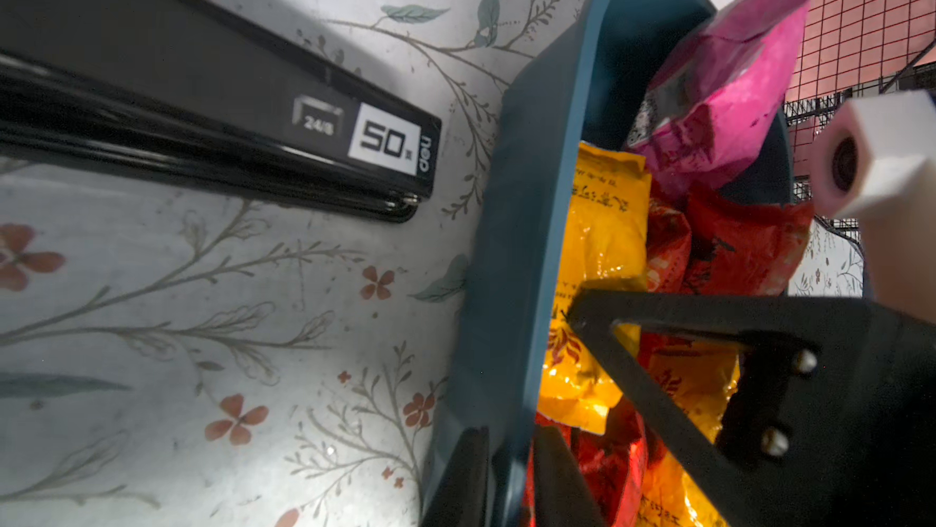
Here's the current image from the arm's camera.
What's the left/right, up/down, in/out move that gets the jaws onto the orange-yellow tea bag at pixel (603, 260)? (in metres) Leave out the unit. Count right and up and forward as positive. Answer: 0.037, 0.023, 0.054
How far does the TCP still need to travel forward to reach the level of the pink tea bag at pixel (719, 84)? (in metres) Leave out the unit. Answer: 0.067
Compared with the jaws, is the pink tea bag at pixel (719, 84) on the left or the right? Answer: right
